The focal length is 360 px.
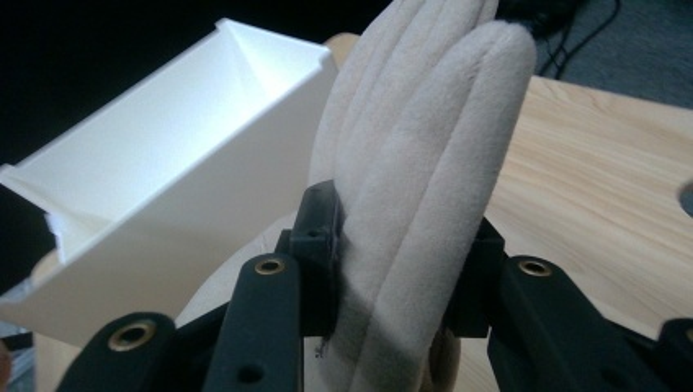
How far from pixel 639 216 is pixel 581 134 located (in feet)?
0.315

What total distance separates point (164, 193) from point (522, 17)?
1.639 metres

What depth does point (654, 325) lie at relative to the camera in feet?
0.720

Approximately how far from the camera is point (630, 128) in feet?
1.028

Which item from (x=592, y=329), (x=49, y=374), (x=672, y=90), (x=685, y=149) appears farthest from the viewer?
(x=672, y=90)

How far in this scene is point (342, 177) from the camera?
3.75 inches

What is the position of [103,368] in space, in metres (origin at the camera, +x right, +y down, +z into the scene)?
(-0.034, 0.025, 0.050)

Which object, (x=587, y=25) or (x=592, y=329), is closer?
(x=592, y=329)

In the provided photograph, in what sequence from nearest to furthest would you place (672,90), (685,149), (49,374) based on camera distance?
(685,149) < (49,374) < (672,90)

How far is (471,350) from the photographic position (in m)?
0.244

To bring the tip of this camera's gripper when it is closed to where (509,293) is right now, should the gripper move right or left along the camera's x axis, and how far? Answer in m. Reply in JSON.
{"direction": "right", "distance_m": 0.023}

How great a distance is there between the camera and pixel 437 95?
0.216ft

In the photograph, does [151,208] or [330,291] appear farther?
[151,208]

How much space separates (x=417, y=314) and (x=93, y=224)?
46.3cm

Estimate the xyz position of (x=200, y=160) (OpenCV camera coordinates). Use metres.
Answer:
(-0.101, -0.024, 0.246)

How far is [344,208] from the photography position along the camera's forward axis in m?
0.090

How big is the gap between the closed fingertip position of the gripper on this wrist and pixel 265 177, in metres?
0.190

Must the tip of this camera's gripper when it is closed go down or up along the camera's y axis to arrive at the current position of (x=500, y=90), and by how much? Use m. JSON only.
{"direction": "up", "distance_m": 0.025}

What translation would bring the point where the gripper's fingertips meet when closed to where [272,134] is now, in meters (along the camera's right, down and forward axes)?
(-0.065, -0.053, 0.159)

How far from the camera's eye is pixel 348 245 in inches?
3.10

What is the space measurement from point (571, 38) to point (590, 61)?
156 millimetres

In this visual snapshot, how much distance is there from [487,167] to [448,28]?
0.108 feet

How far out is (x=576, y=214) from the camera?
0.281 metres

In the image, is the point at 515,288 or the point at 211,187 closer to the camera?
the point at 515,288

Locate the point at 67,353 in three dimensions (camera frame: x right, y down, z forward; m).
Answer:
(-0.272, 0.155, 0.345)

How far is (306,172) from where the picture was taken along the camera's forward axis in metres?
0.311
